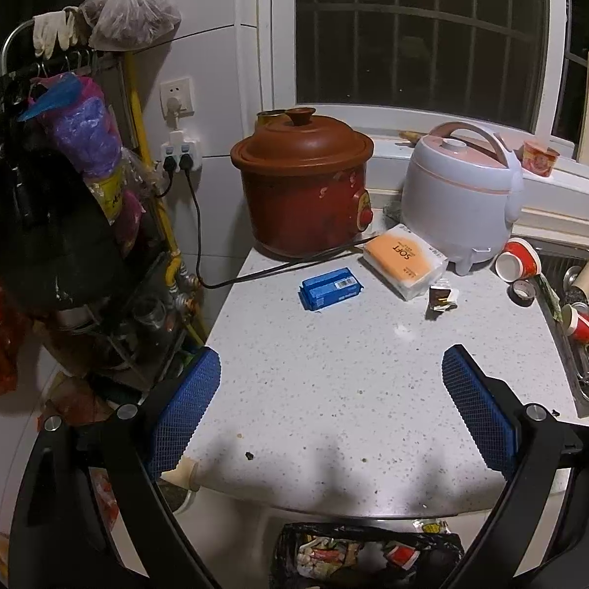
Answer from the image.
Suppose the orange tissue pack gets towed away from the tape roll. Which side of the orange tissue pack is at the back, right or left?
right

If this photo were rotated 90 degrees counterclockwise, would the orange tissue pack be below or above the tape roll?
below

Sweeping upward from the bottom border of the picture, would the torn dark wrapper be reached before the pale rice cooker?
yes

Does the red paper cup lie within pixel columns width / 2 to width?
yes

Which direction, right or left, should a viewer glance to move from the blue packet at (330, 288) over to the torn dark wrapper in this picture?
right

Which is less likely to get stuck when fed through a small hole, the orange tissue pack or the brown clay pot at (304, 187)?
the orange tissue pack

